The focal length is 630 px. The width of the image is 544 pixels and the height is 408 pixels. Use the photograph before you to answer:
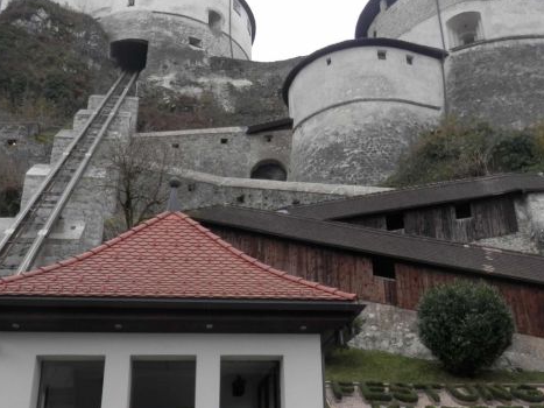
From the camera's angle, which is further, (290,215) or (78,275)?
(290,215)

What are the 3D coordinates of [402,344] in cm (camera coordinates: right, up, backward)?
(287, -309, -1379)

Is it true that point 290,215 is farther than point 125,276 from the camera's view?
Yes

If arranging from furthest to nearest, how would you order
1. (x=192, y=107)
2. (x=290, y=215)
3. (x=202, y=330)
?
(x=192, y=107), (x=290, y=215), (x=202, y=330)

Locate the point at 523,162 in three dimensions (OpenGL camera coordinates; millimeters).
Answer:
(8983, 1476, -22309)

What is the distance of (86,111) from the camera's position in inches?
1035

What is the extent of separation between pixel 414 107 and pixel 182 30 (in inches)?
746

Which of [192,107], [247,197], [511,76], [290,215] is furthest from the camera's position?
[192,107]

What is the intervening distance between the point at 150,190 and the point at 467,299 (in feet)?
42.2

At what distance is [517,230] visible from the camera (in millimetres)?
18069

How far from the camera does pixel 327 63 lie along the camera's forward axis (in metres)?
29.6

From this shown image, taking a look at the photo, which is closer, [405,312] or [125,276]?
[125,276]

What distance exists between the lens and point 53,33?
1407 inches

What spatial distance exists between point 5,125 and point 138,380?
1955cm

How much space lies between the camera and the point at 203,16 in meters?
43.1

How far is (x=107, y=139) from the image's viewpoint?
23.7m

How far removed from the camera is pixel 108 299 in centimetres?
633

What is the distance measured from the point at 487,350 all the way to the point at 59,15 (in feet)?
109

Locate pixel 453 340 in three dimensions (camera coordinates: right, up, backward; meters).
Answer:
(3.51, -2.64, -12.10)

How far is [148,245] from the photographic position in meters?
7.62

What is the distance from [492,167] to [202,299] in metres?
18.6

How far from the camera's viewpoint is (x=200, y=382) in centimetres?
655

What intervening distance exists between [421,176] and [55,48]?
2203cm
